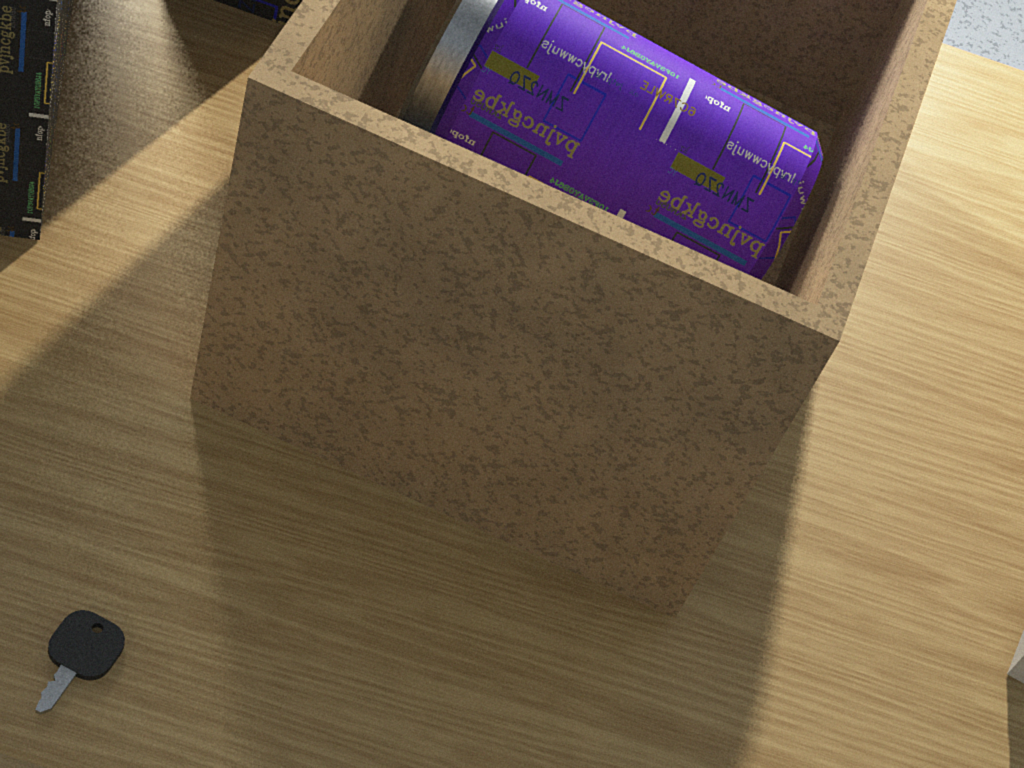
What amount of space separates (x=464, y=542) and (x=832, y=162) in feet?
0.778

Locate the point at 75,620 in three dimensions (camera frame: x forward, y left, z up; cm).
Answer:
(66.9, 14.9, -8.1)

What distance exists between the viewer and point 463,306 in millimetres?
649

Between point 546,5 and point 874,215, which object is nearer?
point 874,215

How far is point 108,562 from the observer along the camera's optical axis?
689 mm

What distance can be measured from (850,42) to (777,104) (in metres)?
0.051

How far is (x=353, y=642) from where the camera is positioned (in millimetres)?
693

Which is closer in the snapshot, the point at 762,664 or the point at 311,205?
the point at 311,205

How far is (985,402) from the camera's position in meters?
0.835

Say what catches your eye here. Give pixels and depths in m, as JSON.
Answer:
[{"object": "key", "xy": [80, 653], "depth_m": 0.662}]

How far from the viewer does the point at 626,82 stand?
70.8 cm

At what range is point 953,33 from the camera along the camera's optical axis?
220.3 cm

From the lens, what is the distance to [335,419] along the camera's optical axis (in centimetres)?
71.7

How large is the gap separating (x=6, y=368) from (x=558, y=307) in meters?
0.225

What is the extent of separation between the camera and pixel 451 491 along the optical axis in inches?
28.49

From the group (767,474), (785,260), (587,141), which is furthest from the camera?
(785,260)

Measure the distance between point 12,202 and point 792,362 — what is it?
1.036 ft

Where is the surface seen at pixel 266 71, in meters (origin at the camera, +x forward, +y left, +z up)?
(0.611, 0.077, 0.097)
